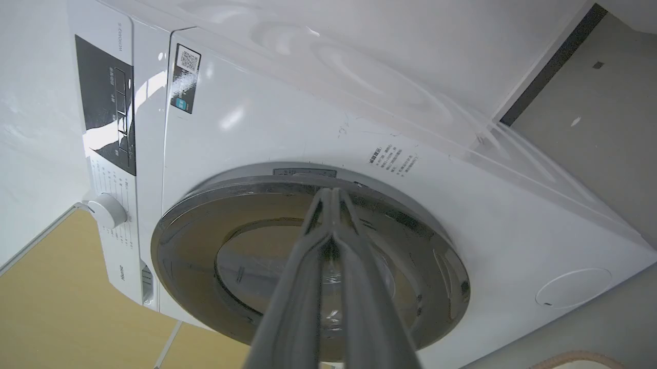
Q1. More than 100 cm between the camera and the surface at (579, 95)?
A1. No

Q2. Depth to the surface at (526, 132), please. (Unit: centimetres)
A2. 67.3 cm

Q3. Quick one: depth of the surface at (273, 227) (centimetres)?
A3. 35.3 cm

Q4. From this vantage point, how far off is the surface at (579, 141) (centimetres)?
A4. 53.9 cm

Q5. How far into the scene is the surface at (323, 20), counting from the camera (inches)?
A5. 25.0 in

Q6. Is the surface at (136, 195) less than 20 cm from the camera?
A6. No

